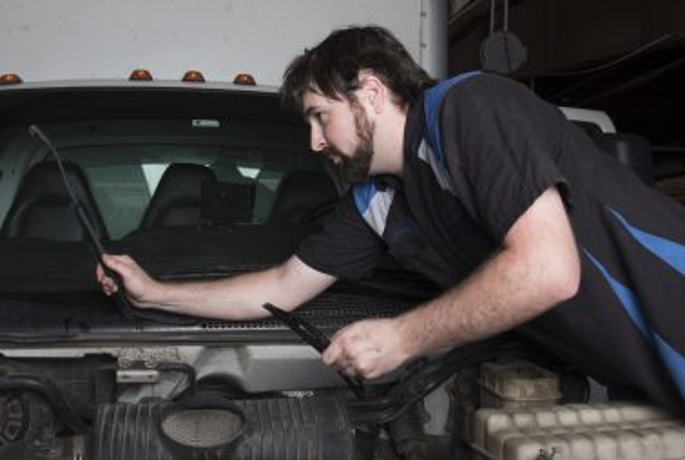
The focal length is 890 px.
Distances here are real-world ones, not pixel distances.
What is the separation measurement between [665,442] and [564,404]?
28 cm

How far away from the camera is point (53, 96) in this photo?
296 centimetres

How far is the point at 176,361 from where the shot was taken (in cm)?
211

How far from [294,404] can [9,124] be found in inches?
63.7

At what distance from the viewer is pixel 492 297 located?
1.70 metres

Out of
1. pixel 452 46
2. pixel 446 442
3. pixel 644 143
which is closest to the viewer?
pixel 446 442

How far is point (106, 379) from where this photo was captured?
6.91 ft

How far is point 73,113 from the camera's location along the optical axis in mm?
2942

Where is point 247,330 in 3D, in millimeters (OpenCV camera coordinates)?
(-234, 247, 2179)

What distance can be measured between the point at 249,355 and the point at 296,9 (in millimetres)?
1964

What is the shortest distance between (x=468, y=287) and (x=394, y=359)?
0.23 meters

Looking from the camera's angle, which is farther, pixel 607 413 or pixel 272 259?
pixel 272 259

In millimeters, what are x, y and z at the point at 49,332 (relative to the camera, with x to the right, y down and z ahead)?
(-675, 236, 2036)

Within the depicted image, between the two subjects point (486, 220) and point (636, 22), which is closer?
point (486, 220)

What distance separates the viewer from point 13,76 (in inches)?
124

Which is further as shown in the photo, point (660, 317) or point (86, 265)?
point (86, 265)

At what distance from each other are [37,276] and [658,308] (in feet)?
4.96

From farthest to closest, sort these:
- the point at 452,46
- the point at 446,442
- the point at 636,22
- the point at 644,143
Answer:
the point at 452,46, the point at 636,22, the point at 644,143, the point at 446,442

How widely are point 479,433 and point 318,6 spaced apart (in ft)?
7.46

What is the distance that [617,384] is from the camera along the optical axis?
82.3 inches

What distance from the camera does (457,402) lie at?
2.20 m

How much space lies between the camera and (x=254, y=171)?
3.00 metres

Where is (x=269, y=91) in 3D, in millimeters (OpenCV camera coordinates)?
(-268, -506, 3222)
